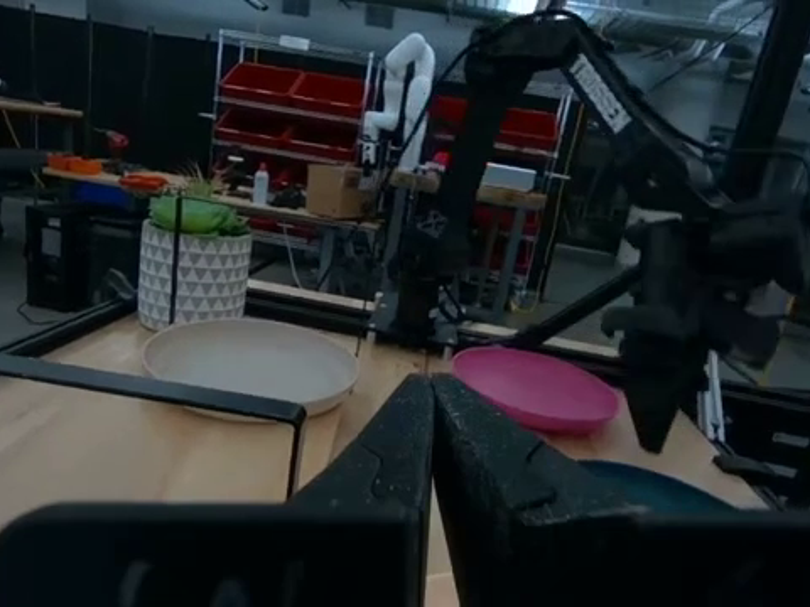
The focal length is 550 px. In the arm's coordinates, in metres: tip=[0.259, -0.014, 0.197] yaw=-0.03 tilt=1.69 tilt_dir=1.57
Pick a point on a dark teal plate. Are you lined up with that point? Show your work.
Dark teal plate: pixel (652, 489)
Going straight down, the gripper lands: below the picture
Error right in the picture ~ 0.254 m
Error up in the picture ~ 0.323 m
Picture right, in the arm's axes = (cos(yaw), sin(yaw)) = (cos(-0.03), sin(-0.03)) = (1.000, -0.030)
Picture up, in the arm's axes = (-sin(yaw), cos(yaw)) = (0.030, 1.000)
Move = error right * picture right + error up * picture up = 0.254 * (1.000, -0.030) + 0.323 * (0.030, 1.000) = (0.264, 0.315) m
Target = tip + move = (0.259, -0.014) + (0.264, 0.315) = (0.523, 0.301) m
Length of the move = sqrt(0.264**2 + 0.315**2) = 0.411 m
Lined up (within 0.02 m)? 0.411 >= 0.02, so no
